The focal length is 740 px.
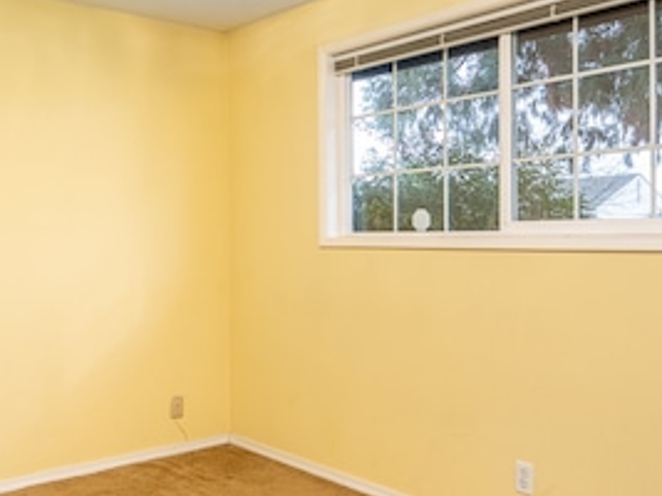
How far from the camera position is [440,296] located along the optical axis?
3262 millimetres

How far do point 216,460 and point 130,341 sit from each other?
812mm

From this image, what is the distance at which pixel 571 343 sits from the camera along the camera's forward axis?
111 inches

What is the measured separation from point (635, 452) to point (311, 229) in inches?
73.5

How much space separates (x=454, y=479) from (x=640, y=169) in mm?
1463

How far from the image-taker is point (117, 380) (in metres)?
3.92

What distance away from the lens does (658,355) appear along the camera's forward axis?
2.60 meters

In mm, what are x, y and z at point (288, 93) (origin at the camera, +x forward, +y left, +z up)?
(3991, 243, 846)

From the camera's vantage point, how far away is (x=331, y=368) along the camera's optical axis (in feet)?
12.3

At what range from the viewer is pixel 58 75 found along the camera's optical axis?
3.66 meters

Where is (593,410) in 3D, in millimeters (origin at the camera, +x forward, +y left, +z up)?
(2750, -931, -581)

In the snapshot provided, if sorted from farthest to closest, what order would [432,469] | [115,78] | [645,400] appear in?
[115,78] → [432,469] → [645,400]

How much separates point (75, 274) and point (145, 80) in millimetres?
1140

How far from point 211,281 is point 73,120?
1.24m

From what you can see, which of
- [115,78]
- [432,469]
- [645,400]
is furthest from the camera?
[115,78]

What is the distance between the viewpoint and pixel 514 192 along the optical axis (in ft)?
10.1

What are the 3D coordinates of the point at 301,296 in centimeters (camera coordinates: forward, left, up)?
(394, 17, -26)

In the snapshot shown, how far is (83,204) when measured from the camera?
12.4 feet

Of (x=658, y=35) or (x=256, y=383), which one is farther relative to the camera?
(x=256, y=383)

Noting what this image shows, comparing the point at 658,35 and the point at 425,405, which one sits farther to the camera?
the point at 425,405

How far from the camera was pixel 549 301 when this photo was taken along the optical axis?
9.45ft

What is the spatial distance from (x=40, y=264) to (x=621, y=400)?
2680mm
